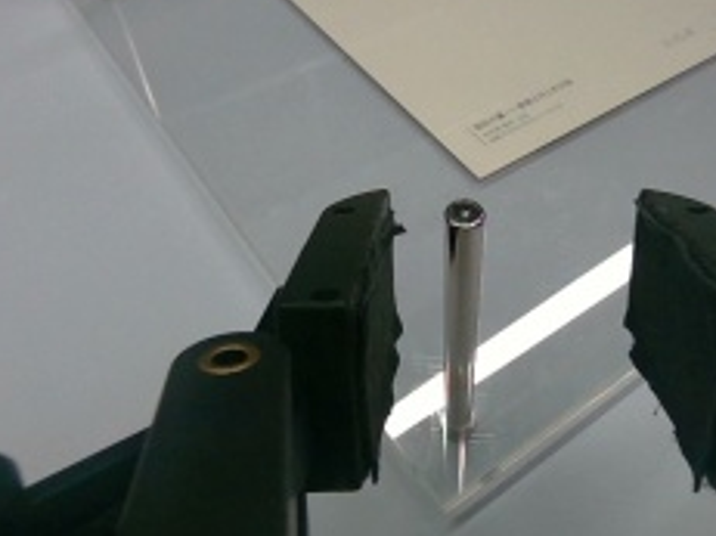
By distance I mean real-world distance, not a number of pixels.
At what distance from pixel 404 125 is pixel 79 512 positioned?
0.163 m

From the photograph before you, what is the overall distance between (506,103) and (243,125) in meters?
0.083

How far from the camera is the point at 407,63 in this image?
0.755ft

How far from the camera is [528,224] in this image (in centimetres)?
18.0

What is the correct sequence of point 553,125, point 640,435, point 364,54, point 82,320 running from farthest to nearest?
point 364,54 > point 553,125 > point 82,320 > point 640,435

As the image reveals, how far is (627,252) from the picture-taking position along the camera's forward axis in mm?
171

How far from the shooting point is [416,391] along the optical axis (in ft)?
0.505

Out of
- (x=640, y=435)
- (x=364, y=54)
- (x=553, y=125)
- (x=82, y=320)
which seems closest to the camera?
(x=640, y=435)

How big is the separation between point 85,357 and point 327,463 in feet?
0.336

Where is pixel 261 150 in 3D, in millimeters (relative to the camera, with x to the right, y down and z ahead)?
(-28, -35, 210)

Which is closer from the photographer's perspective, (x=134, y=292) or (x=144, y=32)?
(x=134, y=292)

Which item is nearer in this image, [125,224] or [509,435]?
[509,435]

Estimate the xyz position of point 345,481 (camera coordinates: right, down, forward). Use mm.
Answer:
(-1, 28, 88)

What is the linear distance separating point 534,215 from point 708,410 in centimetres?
10.9

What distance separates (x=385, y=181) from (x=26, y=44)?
0.146 m

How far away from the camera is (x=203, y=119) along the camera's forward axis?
0.222 m

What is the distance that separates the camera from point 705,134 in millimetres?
194

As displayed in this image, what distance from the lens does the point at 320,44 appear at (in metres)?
0.242

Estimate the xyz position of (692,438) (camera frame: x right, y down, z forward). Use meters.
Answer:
(0.044, 0.023, 0.082)

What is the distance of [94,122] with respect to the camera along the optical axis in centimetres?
22.6

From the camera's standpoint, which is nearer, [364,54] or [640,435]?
[640,435]

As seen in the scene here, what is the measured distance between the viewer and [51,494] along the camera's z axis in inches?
2.73
